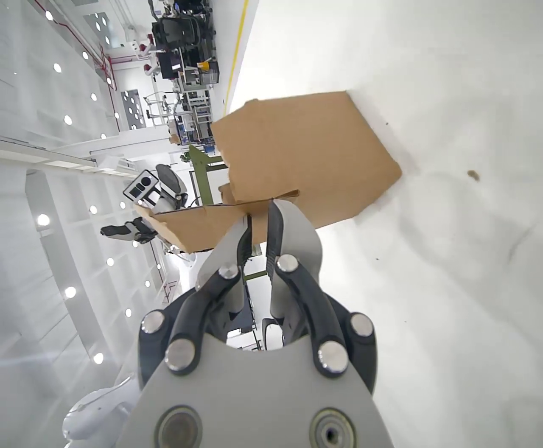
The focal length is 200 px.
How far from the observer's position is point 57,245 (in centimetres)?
373.2

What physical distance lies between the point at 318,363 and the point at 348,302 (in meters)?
0.223

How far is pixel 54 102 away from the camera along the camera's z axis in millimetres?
4004

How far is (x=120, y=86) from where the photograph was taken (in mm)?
5520

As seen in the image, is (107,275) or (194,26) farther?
(107,275)

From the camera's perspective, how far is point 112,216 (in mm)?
5291

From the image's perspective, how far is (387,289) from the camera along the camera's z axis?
0.173 m

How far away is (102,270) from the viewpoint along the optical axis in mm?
4452

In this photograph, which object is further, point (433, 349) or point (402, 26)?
point (433, 349)

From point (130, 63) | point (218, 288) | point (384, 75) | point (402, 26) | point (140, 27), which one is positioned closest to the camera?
point (218, 288)

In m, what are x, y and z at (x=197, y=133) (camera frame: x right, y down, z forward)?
(-1.584, -1.863, 4.594)

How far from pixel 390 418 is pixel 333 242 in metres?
0.221

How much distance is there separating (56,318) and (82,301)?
0.563 metres

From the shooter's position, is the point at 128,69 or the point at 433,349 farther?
the point at 128,69

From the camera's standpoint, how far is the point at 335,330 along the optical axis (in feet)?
0.205

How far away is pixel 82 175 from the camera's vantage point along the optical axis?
15.432 ft

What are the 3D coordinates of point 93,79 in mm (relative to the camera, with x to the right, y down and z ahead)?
(-4872, -3803, 5256)

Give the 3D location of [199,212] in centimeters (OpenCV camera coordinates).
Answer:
(-4.2, -0.2, 12.5)

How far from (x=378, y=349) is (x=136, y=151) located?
5.760 meters

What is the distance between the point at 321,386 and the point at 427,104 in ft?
0.456

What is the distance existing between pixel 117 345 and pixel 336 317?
5989 millimetres

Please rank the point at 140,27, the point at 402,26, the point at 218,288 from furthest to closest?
the point at 140,27, the point at 402,26, the point at 218,288

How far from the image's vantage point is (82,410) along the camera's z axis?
14.81 inches
